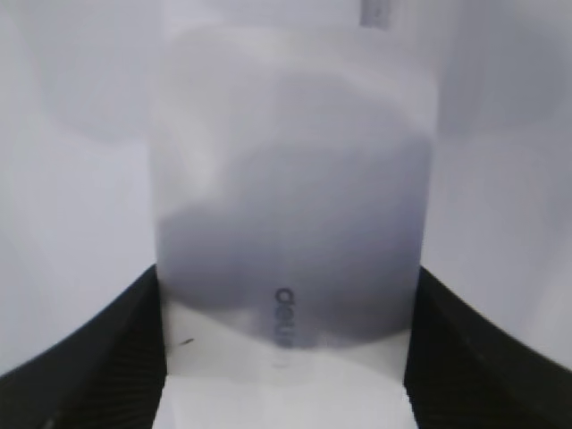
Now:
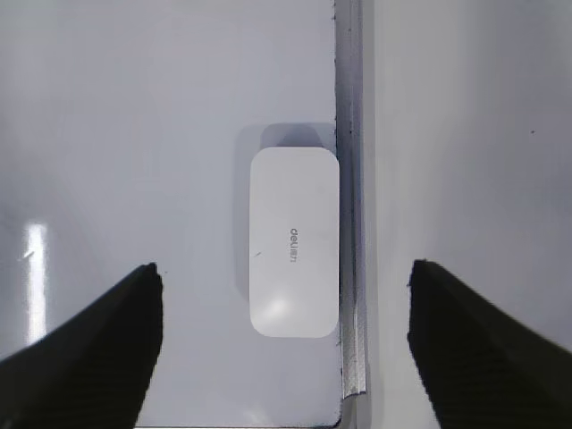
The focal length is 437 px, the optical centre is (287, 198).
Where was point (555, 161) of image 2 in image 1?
out of view
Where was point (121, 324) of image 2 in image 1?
on the gripper
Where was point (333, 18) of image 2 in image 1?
out of view
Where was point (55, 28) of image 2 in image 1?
out of view
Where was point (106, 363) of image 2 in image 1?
on the gripper
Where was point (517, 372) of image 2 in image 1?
on the gripper
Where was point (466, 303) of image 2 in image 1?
on the gripper
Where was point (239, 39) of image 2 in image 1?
out of view
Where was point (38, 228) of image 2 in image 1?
out of view
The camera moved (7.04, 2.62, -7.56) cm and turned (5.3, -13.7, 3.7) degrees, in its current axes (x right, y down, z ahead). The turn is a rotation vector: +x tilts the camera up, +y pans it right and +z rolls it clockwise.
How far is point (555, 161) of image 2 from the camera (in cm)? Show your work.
In image 1: out of view, so can't triangulate
Depth ≈ 33.4 cm
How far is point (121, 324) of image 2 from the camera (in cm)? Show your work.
In image 1: it moves with the camera, so can't triangulate
Depth ≈ 9.4 cm
